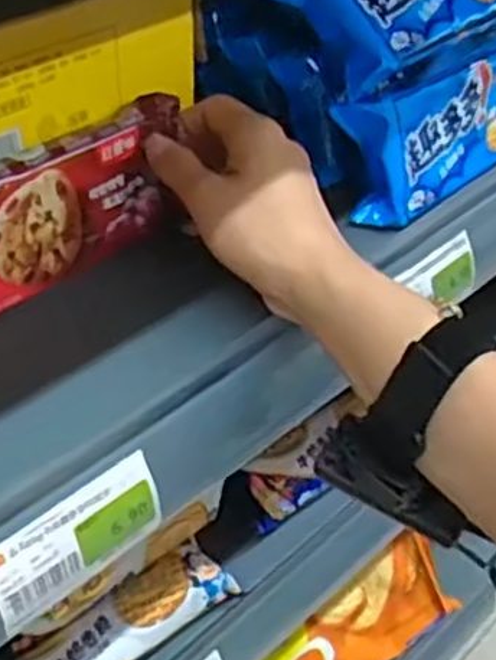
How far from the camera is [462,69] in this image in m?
0.501

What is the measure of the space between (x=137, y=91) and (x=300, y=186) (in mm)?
110

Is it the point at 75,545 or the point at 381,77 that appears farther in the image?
the point at 381,77

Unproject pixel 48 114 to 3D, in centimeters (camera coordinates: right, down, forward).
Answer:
(-9.6, -10.3, 43.4)

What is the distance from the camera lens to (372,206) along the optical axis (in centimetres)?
49.2

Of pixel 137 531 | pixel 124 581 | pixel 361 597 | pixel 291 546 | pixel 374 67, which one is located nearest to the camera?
pixel 137 531

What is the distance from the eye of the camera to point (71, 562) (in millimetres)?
368

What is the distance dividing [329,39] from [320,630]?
51.0cm

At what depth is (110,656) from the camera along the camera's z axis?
1.722 feet

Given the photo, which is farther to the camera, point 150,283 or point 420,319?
point 150,283

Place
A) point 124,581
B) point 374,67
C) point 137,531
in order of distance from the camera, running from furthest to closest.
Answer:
point 124,581
point 374,67
point 137,531

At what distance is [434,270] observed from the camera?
49.9 centimetres

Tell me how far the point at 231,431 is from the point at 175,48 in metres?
0.200

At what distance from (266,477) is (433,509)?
241 millimetres

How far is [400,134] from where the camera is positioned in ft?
1.567

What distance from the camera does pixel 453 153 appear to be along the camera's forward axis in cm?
51.3

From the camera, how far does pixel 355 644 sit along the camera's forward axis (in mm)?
796

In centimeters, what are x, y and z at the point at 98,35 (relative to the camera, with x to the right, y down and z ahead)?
(-7.1, -14.0, 43.1)

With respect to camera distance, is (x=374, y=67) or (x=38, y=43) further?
(x=374, y=67)

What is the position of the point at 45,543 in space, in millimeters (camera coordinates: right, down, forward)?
(-80, 85, 360)

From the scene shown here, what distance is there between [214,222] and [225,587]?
0.876 feet

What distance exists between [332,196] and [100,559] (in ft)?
0.798

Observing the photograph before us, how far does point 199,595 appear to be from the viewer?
556 mm
